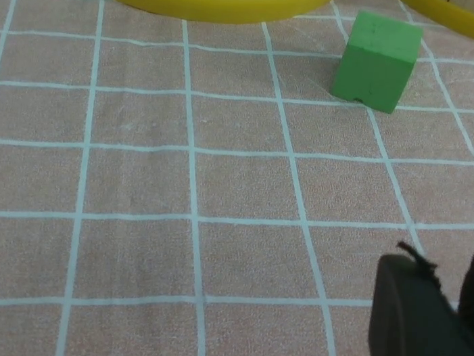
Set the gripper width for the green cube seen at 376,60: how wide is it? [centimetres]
About 3.4 centimetres.
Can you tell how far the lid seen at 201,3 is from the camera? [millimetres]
Roughly 337 millimetres from the viewpoint.
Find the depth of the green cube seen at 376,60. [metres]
I'd estimate 0.299 metres.
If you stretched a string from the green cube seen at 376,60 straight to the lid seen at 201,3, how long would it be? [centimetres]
Close to 10.1 centimetres.
